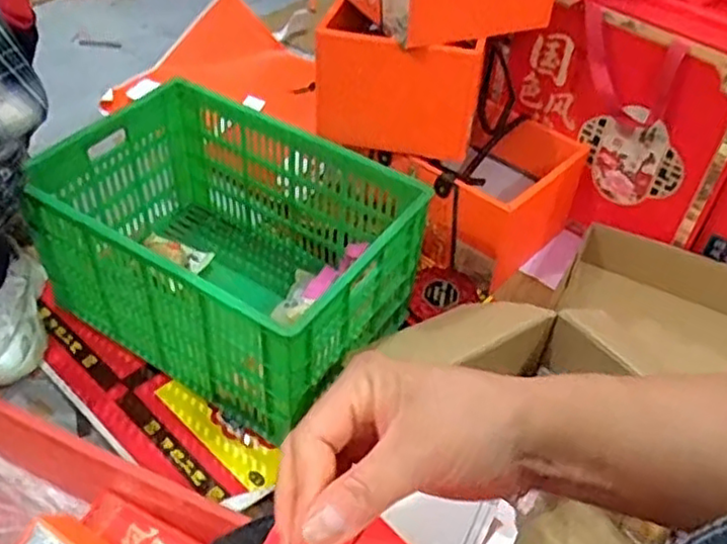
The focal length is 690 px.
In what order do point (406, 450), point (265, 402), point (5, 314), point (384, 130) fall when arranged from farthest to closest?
point (384, 130) → point (5, 314) → point (265, 402) → point (406, 450)

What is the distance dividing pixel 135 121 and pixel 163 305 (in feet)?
1.24

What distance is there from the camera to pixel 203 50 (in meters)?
1.59

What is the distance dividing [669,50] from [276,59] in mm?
918

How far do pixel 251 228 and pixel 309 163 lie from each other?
222 mm

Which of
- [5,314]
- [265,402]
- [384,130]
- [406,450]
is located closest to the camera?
[406,450]

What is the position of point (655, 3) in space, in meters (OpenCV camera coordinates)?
(0.432, -0.398, 1.022)

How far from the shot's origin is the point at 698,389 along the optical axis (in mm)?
322

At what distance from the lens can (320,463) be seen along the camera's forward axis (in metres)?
0.28

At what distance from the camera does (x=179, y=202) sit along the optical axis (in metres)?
1.24

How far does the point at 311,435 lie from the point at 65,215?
2.289 ft

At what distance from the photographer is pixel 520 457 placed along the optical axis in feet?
0.96

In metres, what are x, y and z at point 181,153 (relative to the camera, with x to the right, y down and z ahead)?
(-0.312, -0.204, 1.186)

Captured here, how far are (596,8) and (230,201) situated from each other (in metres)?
0.67

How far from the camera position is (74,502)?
84.0 cm

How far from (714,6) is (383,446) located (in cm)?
102.9

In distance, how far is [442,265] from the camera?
1201 millimetres

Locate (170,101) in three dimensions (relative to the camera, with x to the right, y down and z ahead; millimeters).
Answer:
(-311, -275, 1115)

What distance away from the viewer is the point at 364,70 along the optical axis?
1.02 metres

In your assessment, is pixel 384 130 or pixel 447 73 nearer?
pixel 447 73

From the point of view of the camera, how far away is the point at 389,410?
28.8 centimetres

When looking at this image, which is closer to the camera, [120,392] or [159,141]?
[120,392]

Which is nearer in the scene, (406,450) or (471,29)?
(406,450)
